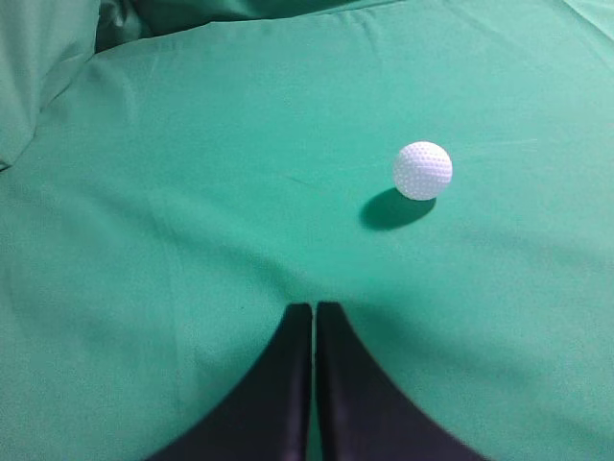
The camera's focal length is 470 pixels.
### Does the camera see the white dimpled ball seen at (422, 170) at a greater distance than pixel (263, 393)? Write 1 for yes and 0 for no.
1

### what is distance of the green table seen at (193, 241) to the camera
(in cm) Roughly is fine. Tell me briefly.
That's 33 cm.

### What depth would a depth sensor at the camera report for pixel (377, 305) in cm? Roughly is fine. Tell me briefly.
I'd estimate 28 cm.

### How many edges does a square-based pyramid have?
A square-based pyramid has eight edges.

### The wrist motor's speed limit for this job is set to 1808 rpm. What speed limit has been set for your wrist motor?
My wrist motor's speed limit is set to 1808 rpm.

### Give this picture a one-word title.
Solitude

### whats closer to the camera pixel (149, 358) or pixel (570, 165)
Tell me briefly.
It looks like pixel (149, 358) is nearer.

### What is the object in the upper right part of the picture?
A white golf ball

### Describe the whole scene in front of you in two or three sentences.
A single white dimpled ball, which looks like a golf ball, rests on a surface covered in green cloth and casts a shadow to its lower left. Dark, narrow shapes that look like my gripper's fingers reach in from the bottom edge. The rest of the cloth is empty, with some folds towards the top left.

